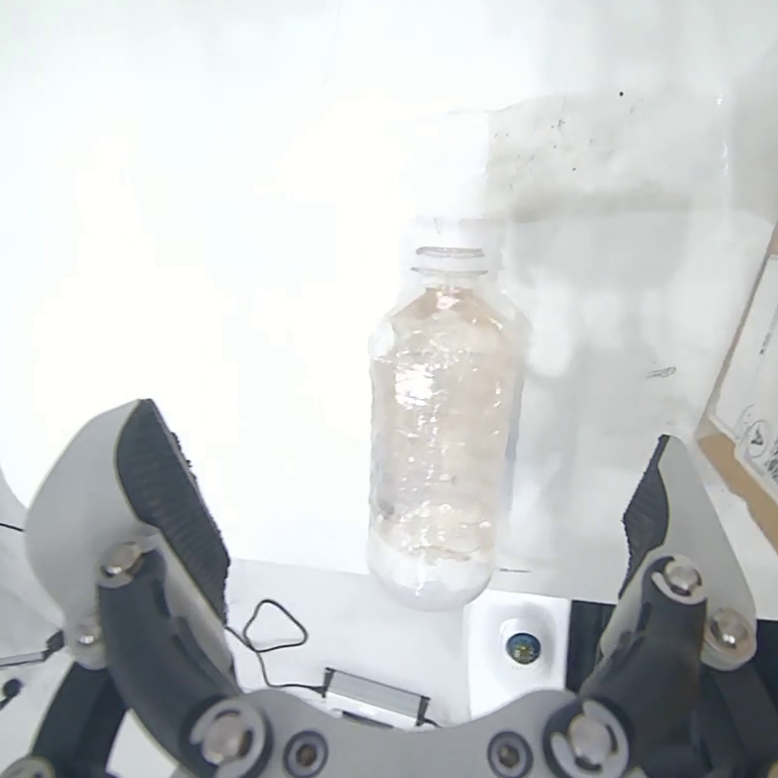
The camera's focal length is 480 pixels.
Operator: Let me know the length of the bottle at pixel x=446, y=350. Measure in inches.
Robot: 6.8 inches.
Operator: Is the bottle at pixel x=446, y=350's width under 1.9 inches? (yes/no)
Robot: No.
